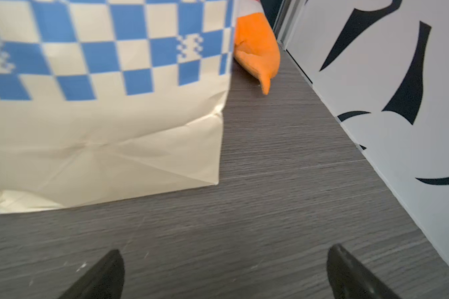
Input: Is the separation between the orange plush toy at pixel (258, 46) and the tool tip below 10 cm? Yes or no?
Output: no
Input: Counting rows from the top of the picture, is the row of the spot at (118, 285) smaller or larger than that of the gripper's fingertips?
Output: larger
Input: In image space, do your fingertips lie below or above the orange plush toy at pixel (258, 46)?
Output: below
